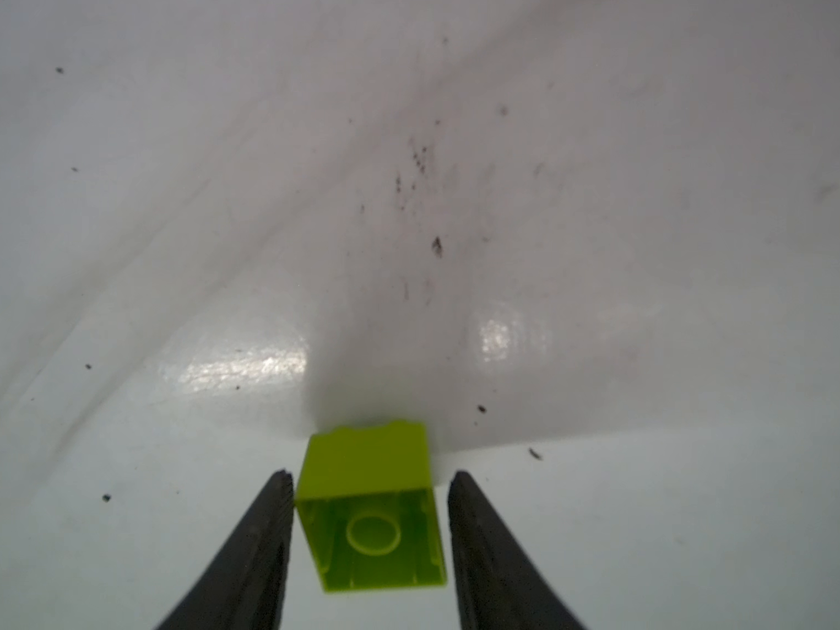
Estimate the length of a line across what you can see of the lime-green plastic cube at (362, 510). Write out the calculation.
Actual size: about 3.0 cm
Edges: (300, 519), (434, 500)
Size in the image = sqrt((434 - 300)^2 + (519 - 500)^2) = 135 px
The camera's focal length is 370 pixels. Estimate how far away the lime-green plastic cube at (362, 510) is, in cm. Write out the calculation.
Depth = focal length * actual size / size in the image = 370 * 3.0 / 135 = 8.2 cm
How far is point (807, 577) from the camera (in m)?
0.114
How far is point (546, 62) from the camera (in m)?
0.072
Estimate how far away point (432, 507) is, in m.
0.081
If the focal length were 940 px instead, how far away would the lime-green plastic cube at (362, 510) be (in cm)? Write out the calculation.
Depth = focal length * actual size / size in the image = 940 * 3.0 / 135 = 20.9 cm
